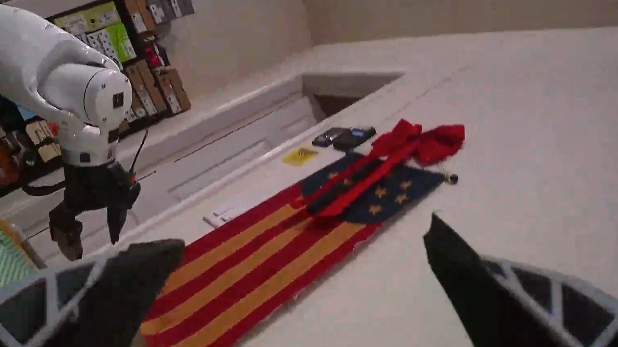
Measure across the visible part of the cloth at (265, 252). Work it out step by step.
Actual span ~ 65.9 cm
Opposite edges: (147, 346), (379, 164)
Apparent span = sqrt((379 - 147)**2 + (346 - 164)**2) = 295 px
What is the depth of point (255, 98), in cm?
211.7
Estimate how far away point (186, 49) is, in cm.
234.6
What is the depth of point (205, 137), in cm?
198.3
